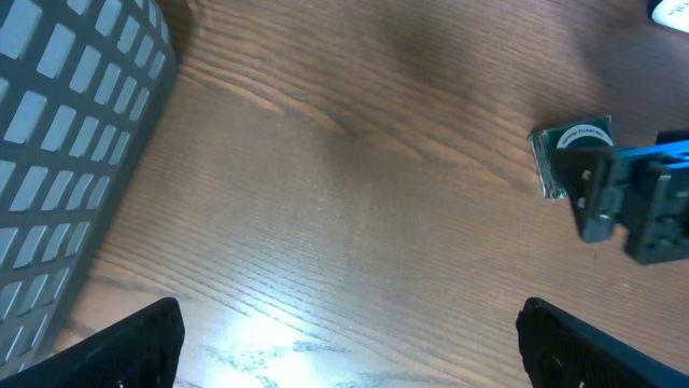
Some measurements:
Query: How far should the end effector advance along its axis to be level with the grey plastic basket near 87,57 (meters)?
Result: 0.138
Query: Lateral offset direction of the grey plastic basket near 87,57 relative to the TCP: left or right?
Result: left
